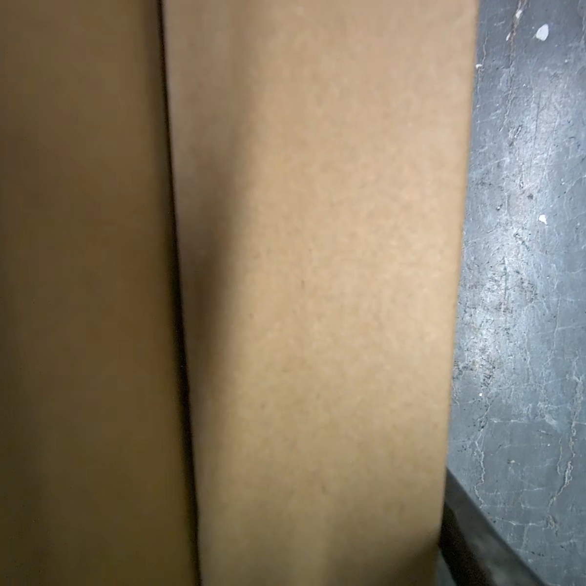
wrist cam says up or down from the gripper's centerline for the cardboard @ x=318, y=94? up
